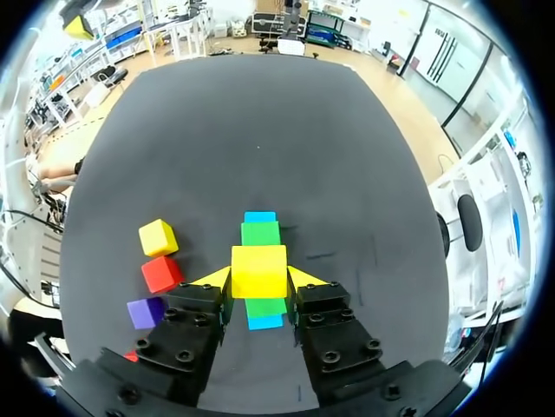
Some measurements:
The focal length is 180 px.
For the red cube at pixel (162, 274) to be centred across the width of the image, it must move to the right.
Which way the purple cube at pixel (145, 312) moves to reach the green cube at pixel (255, 234), left or right in the image: right.
Carrying the yellow cube at pixel (258, 267) to the red cube at pixel (162, 274) means a horizontal move to the left in the frame.
toward the yellow cube at pixel (258, 267), the camera-relative depth direction for the green cube at pixel (255, 234): closer
